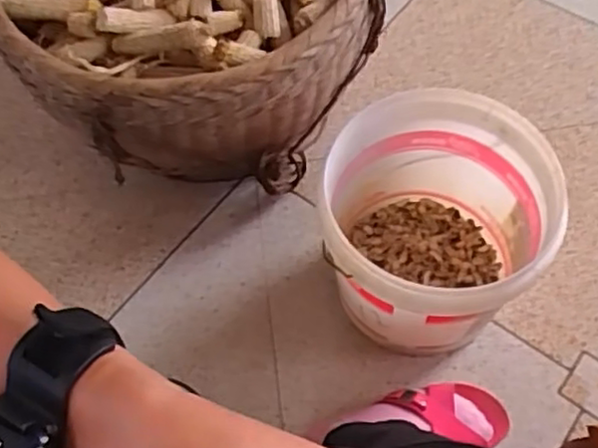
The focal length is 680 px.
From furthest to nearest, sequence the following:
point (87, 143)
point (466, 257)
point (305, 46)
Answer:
point (87, 143), point (466, 257), point (305, 46)

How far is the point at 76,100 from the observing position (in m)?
0.814

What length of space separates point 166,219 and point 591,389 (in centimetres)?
62.9

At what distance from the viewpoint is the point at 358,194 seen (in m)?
0.913

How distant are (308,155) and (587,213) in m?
0.420

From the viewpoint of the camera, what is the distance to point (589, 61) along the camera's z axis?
3.723ft

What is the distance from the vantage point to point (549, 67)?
44.27 inches

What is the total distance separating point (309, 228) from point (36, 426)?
0.747m

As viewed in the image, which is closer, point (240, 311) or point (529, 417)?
point (529, 417)

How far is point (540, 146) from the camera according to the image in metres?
0.773

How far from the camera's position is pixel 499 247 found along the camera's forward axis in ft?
3.004

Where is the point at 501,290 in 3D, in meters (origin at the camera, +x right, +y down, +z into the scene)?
(0.200, 0.065, 0.677)

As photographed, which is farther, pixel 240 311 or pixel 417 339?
pixel 240 311

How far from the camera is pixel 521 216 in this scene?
851 mm

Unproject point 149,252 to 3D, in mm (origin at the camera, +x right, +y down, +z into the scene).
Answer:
(-216, 41, 984)

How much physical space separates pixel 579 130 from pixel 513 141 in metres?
0.342

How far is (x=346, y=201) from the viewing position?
0.902m

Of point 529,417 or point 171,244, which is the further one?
point 171,244

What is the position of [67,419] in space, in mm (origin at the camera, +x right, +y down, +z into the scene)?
(-98, 83, 287)

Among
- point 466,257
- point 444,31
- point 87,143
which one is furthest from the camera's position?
point 444,31

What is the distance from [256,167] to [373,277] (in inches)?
11.87

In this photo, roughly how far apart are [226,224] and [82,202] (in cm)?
22.8

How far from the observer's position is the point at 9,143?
1.097m
